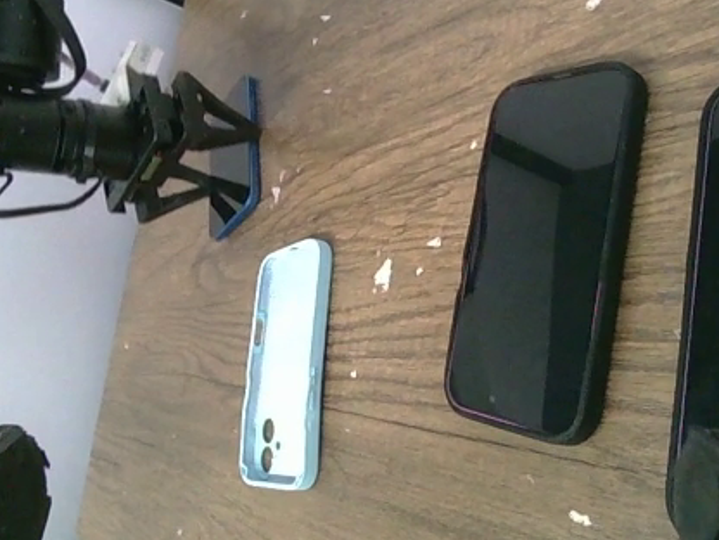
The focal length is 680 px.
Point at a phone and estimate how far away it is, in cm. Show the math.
Location: (528, 367)
Opposite edges: (518, 431), (571, 72)
Size in the image = √((571 - 518)² + (431 - 72)²) = 363 px
Real size ≈ 14.9 cm
Depth = focal length × real size / size in the image = 680 × 14.9 / 363 = 27.9 cm
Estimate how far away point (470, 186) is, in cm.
33.6
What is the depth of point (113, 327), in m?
0.832
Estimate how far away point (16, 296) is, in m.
0.774
